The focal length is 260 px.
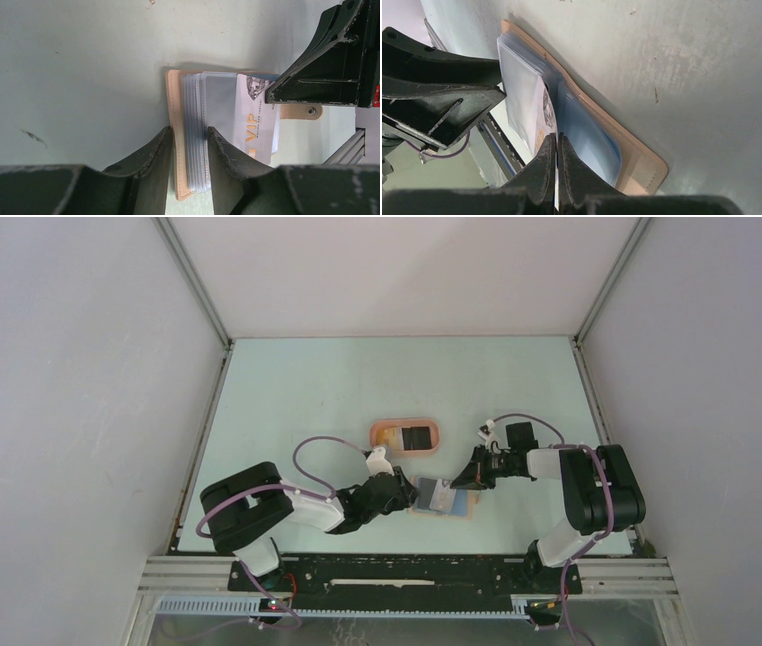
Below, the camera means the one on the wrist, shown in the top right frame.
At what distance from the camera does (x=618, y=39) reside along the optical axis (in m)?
0.109

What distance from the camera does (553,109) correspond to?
0.150 m

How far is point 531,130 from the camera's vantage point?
191 millimetres

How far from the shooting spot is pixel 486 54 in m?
0.291

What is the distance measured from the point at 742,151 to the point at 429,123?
223mm

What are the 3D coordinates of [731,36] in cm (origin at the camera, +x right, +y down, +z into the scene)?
(4.4, -2.0, 7.3)

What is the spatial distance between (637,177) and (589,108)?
1.72 inches

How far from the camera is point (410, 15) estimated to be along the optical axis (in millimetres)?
693

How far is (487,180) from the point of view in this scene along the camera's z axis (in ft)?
2.781

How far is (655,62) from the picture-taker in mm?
98

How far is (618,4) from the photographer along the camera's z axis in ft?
0.335

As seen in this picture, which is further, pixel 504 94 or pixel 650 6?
pixel 504 94

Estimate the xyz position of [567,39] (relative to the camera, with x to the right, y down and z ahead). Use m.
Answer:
(-0.002, -0.038, 0.141)

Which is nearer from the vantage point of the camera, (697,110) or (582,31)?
(697,110)

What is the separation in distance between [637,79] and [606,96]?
0.025 metres

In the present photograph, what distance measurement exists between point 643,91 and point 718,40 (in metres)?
0.037

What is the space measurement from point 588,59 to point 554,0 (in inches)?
1.50

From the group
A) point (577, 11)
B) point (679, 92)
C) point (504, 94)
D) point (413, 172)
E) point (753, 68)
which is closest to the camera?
point (753, 68)

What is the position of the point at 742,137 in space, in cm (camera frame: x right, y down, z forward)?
(5.3, 0.9, 8.1)

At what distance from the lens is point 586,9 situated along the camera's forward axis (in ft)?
0.392

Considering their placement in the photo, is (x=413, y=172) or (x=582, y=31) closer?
(x=582, y=31)

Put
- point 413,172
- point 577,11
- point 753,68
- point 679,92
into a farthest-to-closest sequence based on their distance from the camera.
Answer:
point 413,172 > point 577,11 > point 679,92 > point 753,68

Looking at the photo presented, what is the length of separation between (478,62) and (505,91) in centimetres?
4.3
